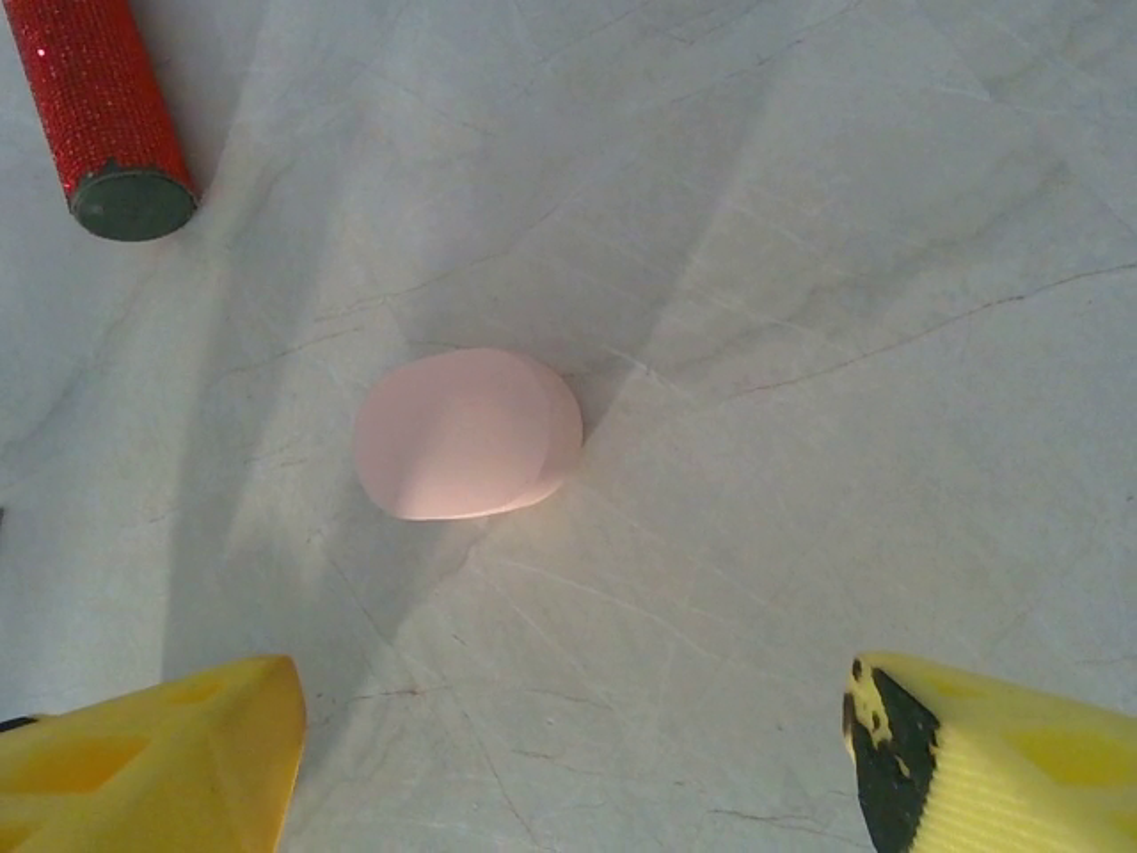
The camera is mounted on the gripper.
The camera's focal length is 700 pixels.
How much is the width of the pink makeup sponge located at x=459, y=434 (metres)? About 0.040 m
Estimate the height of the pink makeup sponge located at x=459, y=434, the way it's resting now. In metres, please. About 0.025 m
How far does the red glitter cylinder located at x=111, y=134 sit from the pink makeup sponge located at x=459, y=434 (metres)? About 0.167 m
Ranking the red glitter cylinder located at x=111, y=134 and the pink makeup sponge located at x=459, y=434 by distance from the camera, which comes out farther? The red glitter cylinder
